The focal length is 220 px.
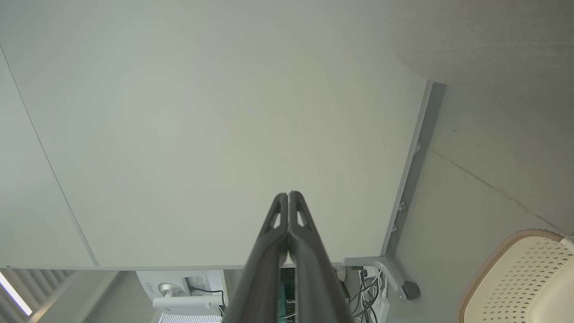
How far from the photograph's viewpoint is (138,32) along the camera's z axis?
538mm

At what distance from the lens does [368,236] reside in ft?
2.779

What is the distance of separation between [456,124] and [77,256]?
132.3 centimetres

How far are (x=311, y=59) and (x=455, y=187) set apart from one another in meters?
0.526

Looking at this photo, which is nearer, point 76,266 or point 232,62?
point 232,62

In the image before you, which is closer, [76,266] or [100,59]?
[100,59]

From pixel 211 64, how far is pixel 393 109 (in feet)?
1.757

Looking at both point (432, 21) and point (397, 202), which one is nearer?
point (432, 21)

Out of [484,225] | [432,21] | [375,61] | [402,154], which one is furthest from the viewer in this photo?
[402,154]

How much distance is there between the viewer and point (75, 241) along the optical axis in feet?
2.502

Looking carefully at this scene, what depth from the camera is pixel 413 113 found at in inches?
26.41

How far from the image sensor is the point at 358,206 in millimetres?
792

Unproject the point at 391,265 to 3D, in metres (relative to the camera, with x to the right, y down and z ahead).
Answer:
(0.413, 0.404, 0.848)

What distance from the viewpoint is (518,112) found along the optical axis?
0.427 meters

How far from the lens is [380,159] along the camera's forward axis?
72.6cm

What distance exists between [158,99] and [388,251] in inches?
40.79

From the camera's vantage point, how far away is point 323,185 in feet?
2.456

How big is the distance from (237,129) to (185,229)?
0.415m

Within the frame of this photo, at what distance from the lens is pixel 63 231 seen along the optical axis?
74.0 centimetres

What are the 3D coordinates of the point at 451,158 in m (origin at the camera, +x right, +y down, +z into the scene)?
(0.466, -0.009, 0.607)

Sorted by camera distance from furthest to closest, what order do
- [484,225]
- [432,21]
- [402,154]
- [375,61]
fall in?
[402,154] → [375,61] → [484,225] → [432,21]

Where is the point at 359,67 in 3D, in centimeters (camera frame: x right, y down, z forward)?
(20.7, -26.2, 61.2)

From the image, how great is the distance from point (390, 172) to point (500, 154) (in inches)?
12.06
